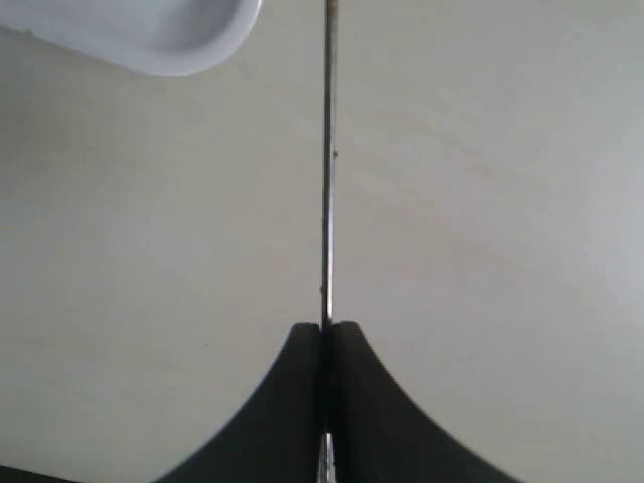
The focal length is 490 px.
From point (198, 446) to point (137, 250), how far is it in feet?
0.33

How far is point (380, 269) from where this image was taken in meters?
0.20

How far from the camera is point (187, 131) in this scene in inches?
6.84

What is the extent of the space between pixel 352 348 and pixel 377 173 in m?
0.09

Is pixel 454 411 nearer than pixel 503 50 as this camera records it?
No

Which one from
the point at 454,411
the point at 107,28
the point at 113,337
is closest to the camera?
the point at 107,28

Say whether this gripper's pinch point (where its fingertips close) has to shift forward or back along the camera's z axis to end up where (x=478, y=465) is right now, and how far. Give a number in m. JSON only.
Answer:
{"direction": "back", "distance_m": 0.056}

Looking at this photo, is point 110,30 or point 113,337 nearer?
point 110,30

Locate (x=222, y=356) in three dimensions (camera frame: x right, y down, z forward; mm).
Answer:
(-41, 57, 211)

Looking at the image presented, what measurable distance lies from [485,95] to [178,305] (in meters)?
0.14

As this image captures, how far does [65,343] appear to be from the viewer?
0.672ft

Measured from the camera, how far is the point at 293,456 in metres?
0.07

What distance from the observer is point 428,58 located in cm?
16.8

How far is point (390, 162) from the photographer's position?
182 mm

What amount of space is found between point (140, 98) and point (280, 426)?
0.13 meters

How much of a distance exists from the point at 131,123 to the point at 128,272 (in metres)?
0.06

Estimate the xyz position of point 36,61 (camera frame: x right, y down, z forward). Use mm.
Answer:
(-92, -52, 163)

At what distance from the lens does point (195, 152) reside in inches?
6.96

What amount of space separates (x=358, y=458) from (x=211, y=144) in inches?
5.20

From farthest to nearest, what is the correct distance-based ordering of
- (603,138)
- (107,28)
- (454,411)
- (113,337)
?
(454,411) > (113,337) > (603,138) > (107,28)

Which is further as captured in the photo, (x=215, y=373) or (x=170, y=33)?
(x=215, y=373)

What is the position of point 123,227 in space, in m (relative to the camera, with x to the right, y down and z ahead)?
(-0.074, 0.002, 0.187)

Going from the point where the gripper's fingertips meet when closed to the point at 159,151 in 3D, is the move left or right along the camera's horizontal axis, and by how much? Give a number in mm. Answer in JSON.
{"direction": "left", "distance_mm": 58}

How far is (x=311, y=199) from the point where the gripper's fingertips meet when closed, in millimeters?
78

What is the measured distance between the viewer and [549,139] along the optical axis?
0.18 metres

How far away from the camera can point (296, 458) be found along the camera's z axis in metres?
0.07

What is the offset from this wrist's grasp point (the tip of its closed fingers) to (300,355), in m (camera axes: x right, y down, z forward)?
(-0.005, -0.007, -0.022)
